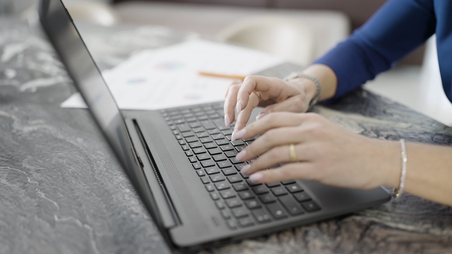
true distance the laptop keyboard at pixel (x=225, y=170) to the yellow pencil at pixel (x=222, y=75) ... 15 inches
